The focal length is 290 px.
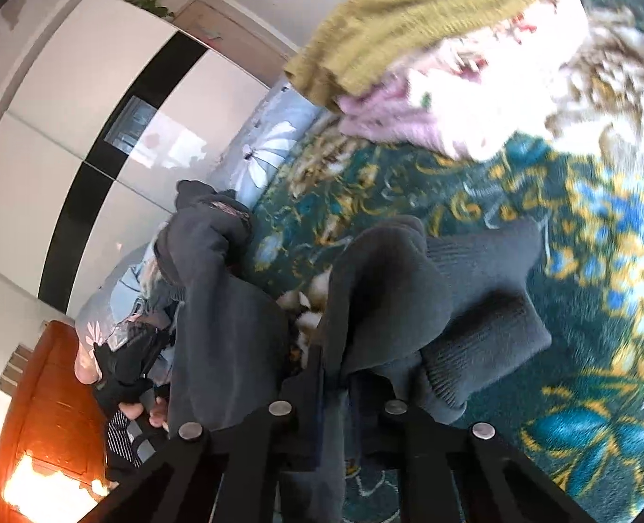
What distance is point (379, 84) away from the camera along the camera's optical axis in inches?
7.66

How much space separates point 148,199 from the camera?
1.57 m

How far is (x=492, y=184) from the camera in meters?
0.16

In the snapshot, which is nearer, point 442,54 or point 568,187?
point 568,187

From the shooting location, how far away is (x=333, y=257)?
0.25 metres

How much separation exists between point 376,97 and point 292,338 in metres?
0.22

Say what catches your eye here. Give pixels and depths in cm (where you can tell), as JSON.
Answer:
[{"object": "wooden cabinet", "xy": [48, 425]}, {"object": "teal patterned rug", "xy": [613, 285]}, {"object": "black strip", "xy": [100, 154]}, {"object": "pink garment", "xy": [394, 112], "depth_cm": 20.7}, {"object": "mustard knit", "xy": [422, 19]}]

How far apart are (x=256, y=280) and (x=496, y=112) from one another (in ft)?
1.07

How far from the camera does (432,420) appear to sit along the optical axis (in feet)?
0.23

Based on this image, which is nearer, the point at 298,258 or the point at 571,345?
the point at 571,345

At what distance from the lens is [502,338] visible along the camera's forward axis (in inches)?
3.92

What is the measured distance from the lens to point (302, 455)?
0.06 m

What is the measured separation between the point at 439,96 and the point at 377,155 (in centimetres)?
11.7

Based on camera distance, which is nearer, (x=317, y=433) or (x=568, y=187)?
(x=317, y=433)

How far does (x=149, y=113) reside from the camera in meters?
1.38

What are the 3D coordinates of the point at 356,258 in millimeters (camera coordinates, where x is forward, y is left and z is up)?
(109, -13, 1)

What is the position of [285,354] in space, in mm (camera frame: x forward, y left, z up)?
(231, 32, -78)

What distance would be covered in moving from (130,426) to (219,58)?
6.530 feet
